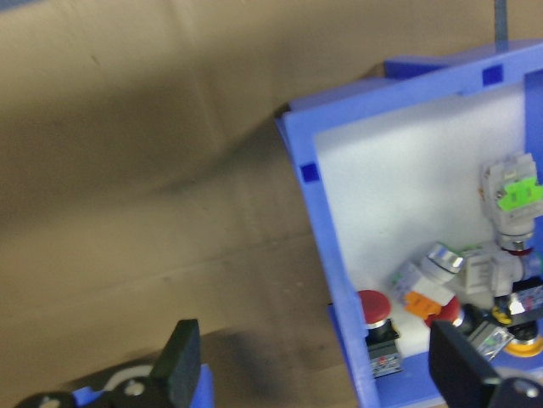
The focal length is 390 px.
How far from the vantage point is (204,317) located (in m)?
0.35

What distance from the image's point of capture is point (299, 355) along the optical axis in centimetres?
37.3

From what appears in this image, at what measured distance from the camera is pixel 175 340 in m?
0.13

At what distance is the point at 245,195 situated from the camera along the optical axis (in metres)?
0.31

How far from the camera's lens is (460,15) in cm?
27.2

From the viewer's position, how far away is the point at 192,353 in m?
0.13

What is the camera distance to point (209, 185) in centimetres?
30.5

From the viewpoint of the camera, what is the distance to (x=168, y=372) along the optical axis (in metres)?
0.11
